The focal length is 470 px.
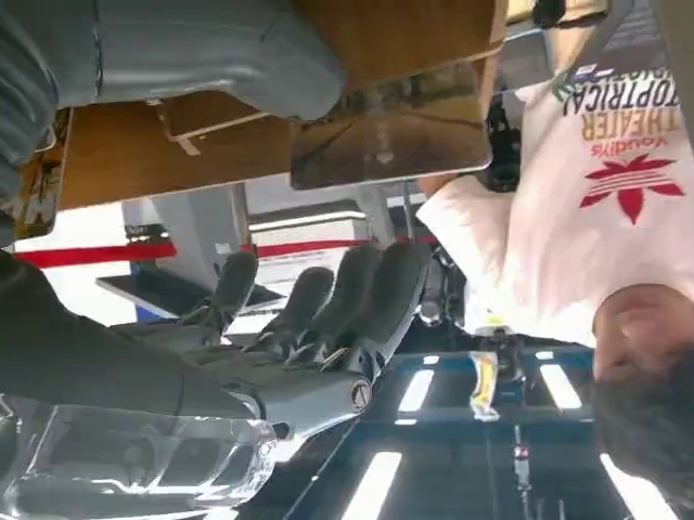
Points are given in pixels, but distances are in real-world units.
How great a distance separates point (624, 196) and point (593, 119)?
12.0 cm

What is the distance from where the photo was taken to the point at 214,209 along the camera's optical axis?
1.320 m

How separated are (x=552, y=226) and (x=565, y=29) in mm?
363

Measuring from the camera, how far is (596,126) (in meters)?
0.682

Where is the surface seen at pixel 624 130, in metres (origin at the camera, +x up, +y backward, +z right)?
(0.183, -0.668, 0.390)

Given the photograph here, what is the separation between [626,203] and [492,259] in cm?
19.9

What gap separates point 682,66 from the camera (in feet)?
0.868

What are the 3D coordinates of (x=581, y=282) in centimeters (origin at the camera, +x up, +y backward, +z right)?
(-3.2, -68.1, 33.7)

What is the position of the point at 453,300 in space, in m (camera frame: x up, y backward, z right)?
(-0.182, -2.113, 0.475)

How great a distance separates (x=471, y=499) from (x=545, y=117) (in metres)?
3.355

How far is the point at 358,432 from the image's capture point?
14.478 ft

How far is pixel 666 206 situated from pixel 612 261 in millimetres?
100

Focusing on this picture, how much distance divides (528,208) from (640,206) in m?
0.145

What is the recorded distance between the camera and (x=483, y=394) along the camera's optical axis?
6.610 feet

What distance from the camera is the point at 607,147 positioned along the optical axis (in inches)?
26.65

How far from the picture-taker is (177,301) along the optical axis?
1206 millimetres

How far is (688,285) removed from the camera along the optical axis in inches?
24.88

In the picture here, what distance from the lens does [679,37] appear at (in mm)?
270
